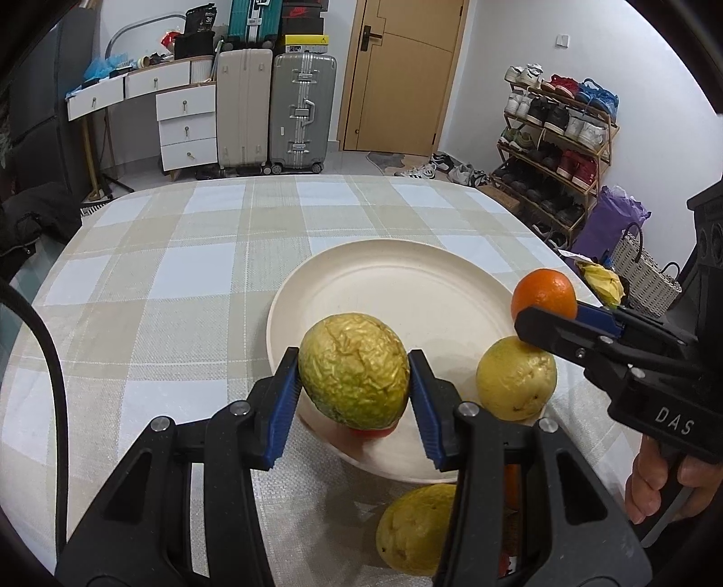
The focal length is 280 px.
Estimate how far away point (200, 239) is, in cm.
29.7
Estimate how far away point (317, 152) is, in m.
1.900
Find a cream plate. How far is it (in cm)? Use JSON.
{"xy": [383, 289], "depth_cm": 26.5}
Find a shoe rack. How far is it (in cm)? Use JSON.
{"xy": [555, 136], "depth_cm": 126.1}
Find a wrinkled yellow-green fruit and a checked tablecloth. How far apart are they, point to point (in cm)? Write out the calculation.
Wrinkled yellow-green fruit: pixel (354, 370), depth ≈ 9.1 cm
Checked tablecloth: pixel (181, 271), depth ≈ 25.3 cm
Difference across the image ≈ 18.7 cm
Depth difference = 25.3 − 9.1 = 16.2 cm
Distance = √(difference across the image² + depth difference²) = √(18.7² + 16.2²) = 24.7 cm
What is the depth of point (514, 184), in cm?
162.8
